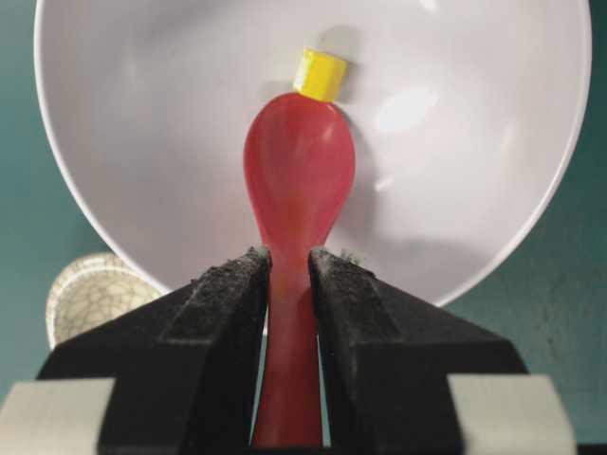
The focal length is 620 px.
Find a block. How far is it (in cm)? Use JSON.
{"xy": [320, 75], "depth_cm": 20.1}
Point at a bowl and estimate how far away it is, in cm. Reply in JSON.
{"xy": [474, 190], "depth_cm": 19.3}
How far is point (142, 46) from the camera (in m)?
0.20
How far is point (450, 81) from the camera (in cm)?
20.4
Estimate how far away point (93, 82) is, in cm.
18.5
